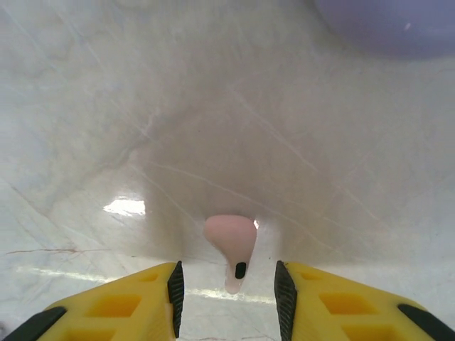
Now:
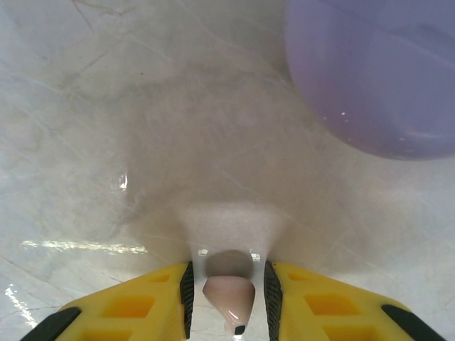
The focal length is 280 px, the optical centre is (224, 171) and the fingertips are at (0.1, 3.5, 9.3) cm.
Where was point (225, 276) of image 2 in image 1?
[227, 215]
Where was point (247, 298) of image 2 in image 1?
[248, 239]
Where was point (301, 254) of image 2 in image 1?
[305, 199]
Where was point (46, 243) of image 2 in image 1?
[54, 167]
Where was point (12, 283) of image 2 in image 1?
[11, 215]
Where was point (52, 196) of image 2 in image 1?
[69, 112]
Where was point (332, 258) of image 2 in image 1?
[336, 206]
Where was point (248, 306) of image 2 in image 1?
[250, 247]
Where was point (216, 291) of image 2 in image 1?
[217, 233]
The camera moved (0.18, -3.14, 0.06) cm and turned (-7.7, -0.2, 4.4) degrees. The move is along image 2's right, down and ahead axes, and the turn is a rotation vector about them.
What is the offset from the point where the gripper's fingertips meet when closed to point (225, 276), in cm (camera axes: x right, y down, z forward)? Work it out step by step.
Same point in image 1: (227, 215)
Lens distortion: small
Without the rotation = (227, 215) rotated by (7.7, 0.2, -4.4) degrees = (230, 177)
Parallax in y = 177 - 276 = -99 px
Pixels from centre = 177 - 171 = 6 px
Depth = (focal length * move down - pixels from centre * move ahead) / parallax = (280 * (-3.14) - 6 * 0.06) / (-99) = (-879.2 - 0.36) / (-99) = -879.56 / (-99) = 8.9 cm
Right of the camera = (x - centre x) * depth / focal length = (225 - 224) * 8.9 / 280 = 0.0 cm
Down from the camera = (y - centre y) * depth / focal length = (276 - 171) * 8.9 / 280 = 3.3 cm
Offset = (right, down, depth) - fingertips = (0.0, 3.3, 8.9) - (0.1, 3.5, 9.3) = (-0.1, -0.2, -0.4) cm
Between the fingers? yes
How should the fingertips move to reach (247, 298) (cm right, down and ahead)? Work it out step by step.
Same point in image 1: (248, 239)
Lens distortion: small
Without the rotation = (248, 239) rotated by (7.7, 0.2, -4.4) degrees = (252, 198)
Parallax in y = 198 - 298 = -100 px
Pixels from centre = 198 - 171 = 27 px
Depth = (focal length * move down - pixels from centre * move ahead) / parallax = (280 * (-3.14) - 27 * 0.06) / (-100) = (-879.2 - 1.62) / (-100) = -880.82 / (-100) = 8.8 cm
Right of the camera = (x - centre x) * depth / focal length = (247 - 224) * 8.8 / 280 = 0.7 cm
Down from the camera = (y - centre y) * depth / focal length = (298 - 171) * 8.8 / 280 = 4.0 cm
Offset = (right, down, depth) - fingertips = (0.7, 4.0, 8.8) - (0.1, 3.5, 9.3) = (0.6, 0.5, -0.5) cm
Between the fingers? yes
